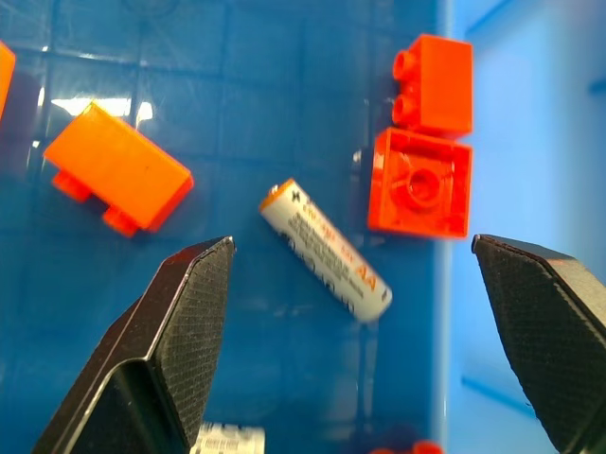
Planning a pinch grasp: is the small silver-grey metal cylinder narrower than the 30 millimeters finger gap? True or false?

true

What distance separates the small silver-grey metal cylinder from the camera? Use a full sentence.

The range from the camera to the small silver-grey metal cylinder is 116 millimeters.

